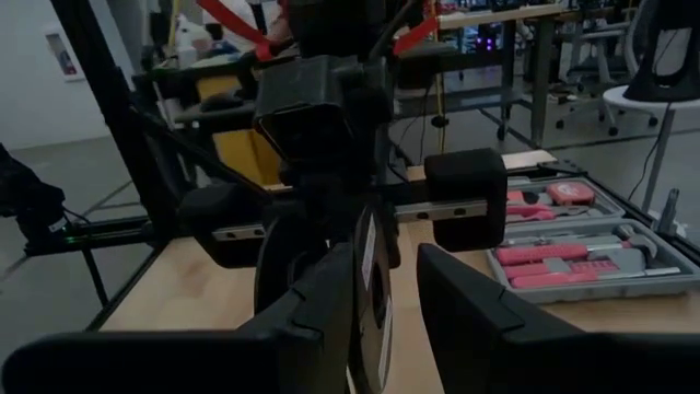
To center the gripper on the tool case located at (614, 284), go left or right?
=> Right!
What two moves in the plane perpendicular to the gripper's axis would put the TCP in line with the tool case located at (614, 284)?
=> It's 10.3 inches right and 6.2 inches down.
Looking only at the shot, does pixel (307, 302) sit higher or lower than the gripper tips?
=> In the shot, pixel (307, 302) appears lower than the gripper tips.
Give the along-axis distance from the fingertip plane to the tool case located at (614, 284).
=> 8.6 inches along the approach axis.
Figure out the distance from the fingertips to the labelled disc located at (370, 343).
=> Around 1.4 inches, I'd say.
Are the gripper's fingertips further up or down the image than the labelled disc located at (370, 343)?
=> In the image, the gripper's fingertips appear further up.
